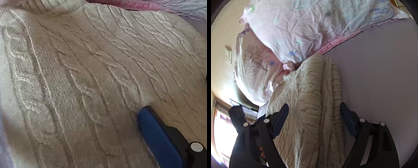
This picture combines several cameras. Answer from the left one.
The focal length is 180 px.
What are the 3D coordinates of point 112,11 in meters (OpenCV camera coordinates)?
(0.012, -0.081, 0.197)

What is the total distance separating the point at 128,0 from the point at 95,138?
0.237 meters

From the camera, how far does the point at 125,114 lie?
0.119 metres

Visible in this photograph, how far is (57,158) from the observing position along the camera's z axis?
92 mm

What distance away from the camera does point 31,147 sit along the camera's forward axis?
9.3 cm

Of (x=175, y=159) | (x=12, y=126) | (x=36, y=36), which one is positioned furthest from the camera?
(x=36, y=36)

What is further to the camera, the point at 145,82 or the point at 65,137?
the point at 145,82

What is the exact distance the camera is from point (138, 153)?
110 mm

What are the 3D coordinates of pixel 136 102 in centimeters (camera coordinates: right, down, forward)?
(2.3, 1.3, 12.6)

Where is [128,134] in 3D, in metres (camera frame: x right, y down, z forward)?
(0.017, 0.032, 0.114)

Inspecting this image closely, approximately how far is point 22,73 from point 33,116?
0.030 metres

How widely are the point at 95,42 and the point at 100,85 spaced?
5.1cm

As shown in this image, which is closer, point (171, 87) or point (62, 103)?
point (62, 103)

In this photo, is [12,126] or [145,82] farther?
[145,82]

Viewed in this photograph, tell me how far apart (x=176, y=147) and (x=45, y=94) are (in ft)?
0.254

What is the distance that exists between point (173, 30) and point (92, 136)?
16.3cm

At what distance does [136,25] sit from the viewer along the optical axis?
195 mm

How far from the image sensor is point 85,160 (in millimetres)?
96

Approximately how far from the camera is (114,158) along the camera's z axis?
10.2cm

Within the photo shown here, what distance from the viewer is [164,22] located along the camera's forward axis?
0.685 ft

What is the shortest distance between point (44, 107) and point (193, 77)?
145 mm

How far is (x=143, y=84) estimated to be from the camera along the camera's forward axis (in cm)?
13.7

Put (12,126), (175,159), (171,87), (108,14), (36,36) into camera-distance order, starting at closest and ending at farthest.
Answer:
1. (175,159)
2. (12,126)
3. (36,36)
4. (171,87)
5. (108,14)
